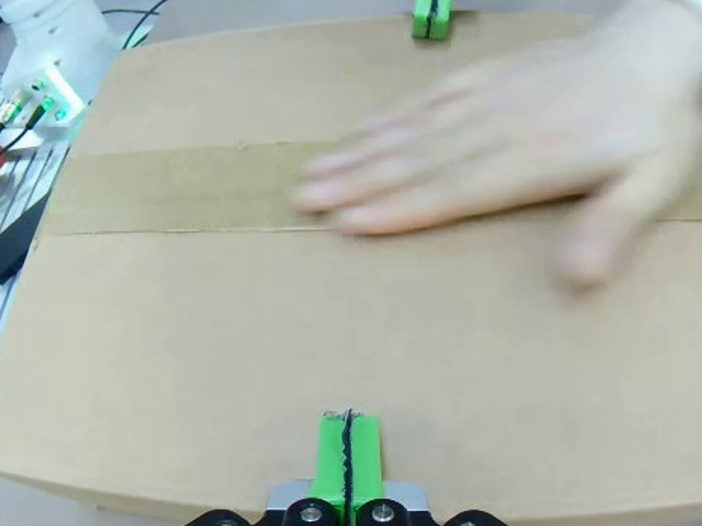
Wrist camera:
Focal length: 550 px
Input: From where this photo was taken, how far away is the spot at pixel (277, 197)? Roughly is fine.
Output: ~0.20 meters
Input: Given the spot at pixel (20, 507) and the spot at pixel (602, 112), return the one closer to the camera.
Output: the spot at pixel (602, 112)
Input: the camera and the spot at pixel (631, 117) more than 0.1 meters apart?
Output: yes
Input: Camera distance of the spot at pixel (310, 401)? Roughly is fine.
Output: ~0.16 meters
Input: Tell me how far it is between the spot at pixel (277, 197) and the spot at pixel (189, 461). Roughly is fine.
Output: ~0.10 meters
